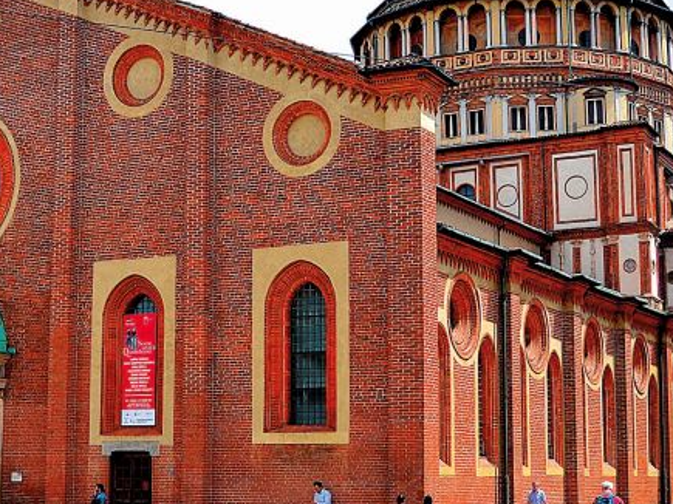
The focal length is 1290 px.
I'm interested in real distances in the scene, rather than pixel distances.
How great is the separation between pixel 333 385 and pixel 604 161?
86.2ft

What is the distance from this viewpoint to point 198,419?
91.9 ft

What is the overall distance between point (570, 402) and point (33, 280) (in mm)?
15256

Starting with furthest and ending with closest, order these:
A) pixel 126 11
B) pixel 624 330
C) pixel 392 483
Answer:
pixel 624 330 > pixel 126 11 > pixel 392 483

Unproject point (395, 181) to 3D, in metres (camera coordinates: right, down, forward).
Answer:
(1.22, -1.47, 27.01)

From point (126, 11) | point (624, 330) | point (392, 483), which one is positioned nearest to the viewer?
point (392, 483)

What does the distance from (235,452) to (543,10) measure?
1263 inches

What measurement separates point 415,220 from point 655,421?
20.7 meters

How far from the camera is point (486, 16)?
54.8 metres

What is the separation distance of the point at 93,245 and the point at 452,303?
857 cm

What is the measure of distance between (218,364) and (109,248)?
415 centimetres

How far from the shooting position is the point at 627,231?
4944 cm

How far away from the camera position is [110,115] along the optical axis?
101ft

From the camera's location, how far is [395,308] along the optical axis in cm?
2661

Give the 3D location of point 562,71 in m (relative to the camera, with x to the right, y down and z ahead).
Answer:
(9.19, -7.37, 53.41)

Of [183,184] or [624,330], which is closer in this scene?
[183,184]

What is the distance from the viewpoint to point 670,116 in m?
56.6

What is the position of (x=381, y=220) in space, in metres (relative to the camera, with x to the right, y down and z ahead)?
(0.93, -0.66, 27.09)

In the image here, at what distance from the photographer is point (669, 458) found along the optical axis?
4484cm

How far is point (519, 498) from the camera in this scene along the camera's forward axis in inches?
1261

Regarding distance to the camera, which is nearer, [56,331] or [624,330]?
[56,331]

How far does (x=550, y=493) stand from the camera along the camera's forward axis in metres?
35.0
